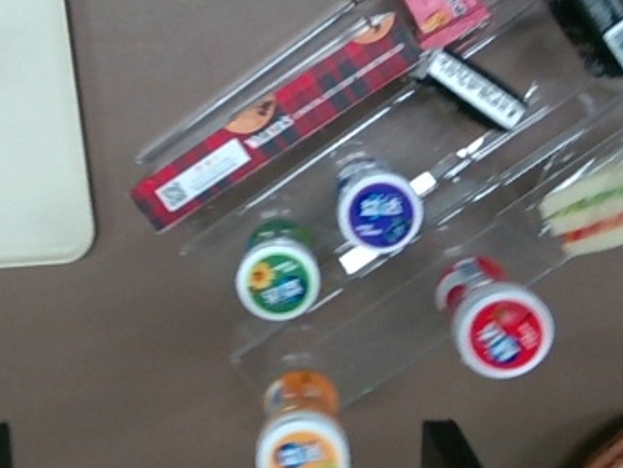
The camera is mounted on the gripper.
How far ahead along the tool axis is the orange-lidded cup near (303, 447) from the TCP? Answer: It's 25.7 cm.
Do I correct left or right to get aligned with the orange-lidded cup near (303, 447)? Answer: Right, I think.
